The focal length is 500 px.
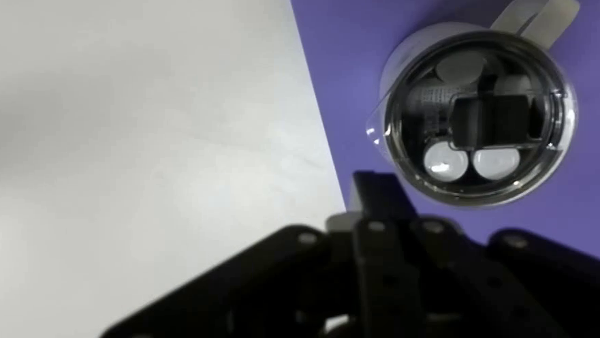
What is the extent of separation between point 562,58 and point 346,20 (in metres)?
0.137

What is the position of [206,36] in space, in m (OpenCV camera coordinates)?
(-0.065, -0.091, 0.338)

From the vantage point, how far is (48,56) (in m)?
0.356

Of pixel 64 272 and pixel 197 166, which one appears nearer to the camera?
pixel 197 166

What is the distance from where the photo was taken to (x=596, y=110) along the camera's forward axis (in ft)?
1.056

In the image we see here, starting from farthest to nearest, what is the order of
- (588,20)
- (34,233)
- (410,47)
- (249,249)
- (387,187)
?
(34,233), (588,20), (410,47), (387,187), (249,249)

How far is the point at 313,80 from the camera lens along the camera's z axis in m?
0.339

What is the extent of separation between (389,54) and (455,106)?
0.099 metres

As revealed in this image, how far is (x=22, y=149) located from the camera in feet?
1.258

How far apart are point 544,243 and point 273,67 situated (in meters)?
0.247

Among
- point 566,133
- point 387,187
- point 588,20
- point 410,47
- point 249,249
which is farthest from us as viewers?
point 588,20

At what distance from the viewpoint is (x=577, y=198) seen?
0.342 m

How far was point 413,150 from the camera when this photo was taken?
10.00 inches

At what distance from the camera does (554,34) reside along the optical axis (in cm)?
23.4

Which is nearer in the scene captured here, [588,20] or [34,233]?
[588,20]

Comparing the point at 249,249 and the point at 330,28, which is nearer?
the point at 249,249

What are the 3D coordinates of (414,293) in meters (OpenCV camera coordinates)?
(0.022, 0.023, 0.096)

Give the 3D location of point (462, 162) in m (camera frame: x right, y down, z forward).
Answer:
(0.082, -0.003, 0.254)

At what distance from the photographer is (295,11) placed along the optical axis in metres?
0.326

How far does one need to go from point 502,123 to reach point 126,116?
25.7 cm

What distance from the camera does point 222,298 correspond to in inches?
3.87

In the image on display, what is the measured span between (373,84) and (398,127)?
3.72 inches
